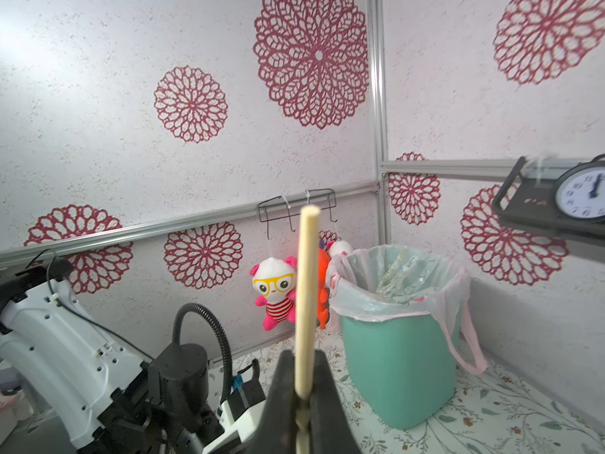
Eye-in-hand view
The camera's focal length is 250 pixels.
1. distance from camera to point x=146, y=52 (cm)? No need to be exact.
59 centimetres
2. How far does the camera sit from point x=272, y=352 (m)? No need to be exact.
0.71 metres
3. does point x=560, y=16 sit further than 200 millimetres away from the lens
yes
